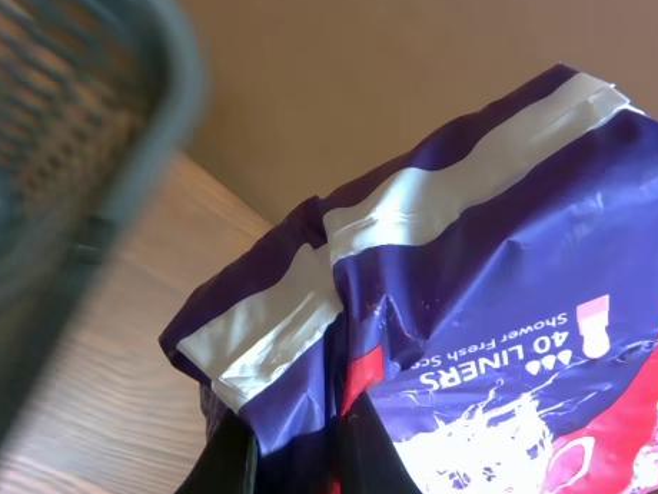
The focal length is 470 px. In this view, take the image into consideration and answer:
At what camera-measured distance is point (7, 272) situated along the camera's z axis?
374 mm

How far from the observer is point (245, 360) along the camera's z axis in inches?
3.06

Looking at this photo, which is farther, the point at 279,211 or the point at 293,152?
the point at 279,211

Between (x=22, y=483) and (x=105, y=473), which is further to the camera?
(x=105, y=473)

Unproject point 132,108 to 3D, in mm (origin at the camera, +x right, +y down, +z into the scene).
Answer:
(-132, -93, 300)

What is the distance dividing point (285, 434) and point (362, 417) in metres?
0.013

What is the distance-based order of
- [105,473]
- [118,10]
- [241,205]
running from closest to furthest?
[118,10]
[105,473]
[241,205]

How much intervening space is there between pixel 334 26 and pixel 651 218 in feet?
1.376

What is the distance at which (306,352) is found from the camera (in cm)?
7.9

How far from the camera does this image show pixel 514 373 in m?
0.101

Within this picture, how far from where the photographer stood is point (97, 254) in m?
0.224

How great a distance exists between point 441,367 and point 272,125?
50.6 centimetres

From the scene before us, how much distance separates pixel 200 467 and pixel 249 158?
573 millimetres

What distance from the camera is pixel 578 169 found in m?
0.091

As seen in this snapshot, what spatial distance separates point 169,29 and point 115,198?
0.106 metres

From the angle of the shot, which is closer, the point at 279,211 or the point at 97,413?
the point at 97,413

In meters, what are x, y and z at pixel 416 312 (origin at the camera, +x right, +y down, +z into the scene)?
(0.016, 0.012, 0.087)

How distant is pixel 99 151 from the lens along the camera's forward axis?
0.319 metres

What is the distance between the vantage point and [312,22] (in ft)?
1.501

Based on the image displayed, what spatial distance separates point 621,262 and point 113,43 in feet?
0.986

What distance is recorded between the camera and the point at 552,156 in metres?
0.095

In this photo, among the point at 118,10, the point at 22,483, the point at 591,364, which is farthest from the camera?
the point at 22,483

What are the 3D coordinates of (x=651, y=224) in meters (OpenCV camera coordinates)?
(0.063, -0.004, 0.096)
